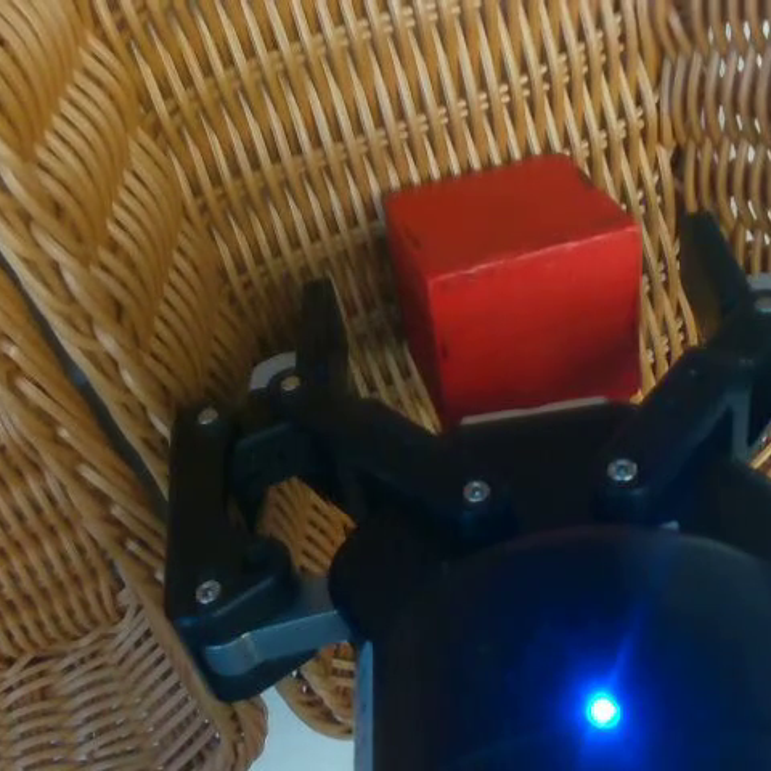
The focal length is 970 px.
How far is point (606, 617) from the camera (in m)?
0.11
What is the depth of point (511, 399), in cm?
24.2
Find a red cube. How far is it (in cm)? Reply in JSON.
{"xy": [519, 261], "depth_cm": 22.1}
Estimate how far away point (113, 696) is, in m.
0.33
